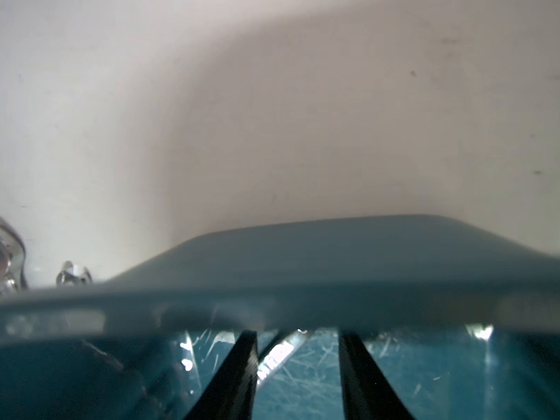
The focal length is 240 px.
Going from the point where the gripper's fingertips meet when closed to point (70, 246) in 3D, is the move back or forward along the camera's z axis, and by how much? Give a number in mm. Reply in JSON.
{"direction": "forward", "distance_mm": 21}

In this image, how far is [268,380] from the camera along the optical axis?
0.110 m

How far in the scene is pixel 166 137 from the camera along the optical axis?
3.70 inches

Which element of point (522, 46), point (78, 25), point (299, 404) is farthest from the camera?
point (299, 404)

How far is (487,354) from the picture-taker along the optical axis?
0.090m

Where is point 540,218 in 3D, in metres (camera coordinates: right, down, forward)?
(0.089, 0.003, 0.074)

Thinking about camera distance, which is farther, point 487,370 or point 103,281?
point 103,281

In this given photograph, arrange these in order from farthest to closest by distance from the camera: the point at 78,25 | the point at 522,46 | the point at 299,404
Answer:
the point at 299,404, the point at 78,25, the point at 522,46

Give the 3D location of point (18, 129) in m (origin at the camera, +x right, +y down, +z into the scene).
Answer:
(-0.109, -0.032, 0.105)

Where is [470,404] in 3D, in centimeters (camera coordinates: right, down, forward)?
(8.2, 7.8, 9.7)

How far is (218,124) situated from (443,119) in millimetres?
77

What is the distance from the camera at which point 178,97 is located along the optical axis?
3.52 inches

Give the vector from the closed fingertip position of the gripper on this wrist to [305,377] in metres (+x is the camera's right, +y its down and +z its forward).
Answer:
(0.005, 0.021, 0.011)

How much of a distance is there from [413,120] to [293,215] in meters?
0.051

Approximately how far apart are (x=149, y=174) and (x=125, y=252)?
0.038 m

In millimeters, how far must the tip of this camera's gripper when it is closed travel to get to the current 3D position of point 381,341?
37

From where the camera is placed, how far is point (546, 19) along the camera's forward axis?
0.206ft

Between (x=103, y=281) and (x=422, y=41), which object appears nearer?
(x=422, y=41)

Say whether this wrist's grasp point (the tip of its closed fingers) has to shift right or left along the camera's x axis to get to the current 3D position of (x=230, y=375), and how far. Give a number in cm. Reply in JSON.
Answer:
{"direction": "left", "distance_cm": 2.1}

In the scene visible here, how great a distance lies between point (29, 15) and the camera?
93 millimetres

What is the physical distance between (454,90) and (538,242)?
0.189 ft

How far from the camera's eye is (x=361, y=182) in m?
0.084

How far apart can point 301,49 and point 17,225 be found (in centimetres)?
14.8

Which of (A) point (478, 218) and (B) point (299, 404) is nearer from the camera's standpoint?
(A) point (478, 218)

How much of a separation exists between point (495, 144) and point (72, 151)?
6.26 inches

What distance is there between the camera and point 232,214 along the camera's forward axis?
3.81 inches

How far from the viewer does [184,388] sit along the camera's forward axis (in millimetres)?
120
